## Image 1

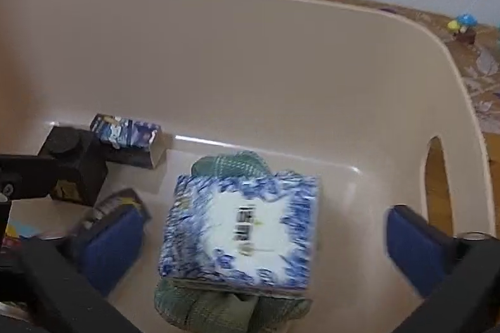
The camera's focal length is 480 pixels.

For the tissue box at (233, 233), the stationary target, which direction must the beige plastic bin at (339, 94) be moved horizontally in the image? left
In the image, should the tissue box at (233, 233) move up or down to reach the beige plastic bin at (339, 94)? up
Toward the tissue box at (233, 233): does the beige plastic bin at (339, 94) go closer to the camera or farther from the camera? closer
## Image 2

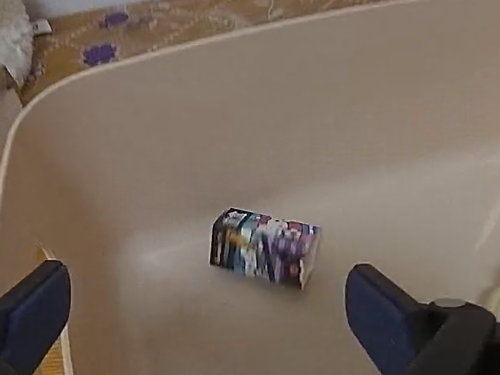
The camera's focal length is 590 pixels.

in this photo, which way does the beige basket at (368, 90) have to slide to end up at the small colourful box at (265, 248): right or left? left
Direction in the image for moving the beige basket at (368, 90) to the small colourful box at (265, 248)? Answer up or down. down
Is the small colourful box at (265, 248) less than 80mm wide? yep
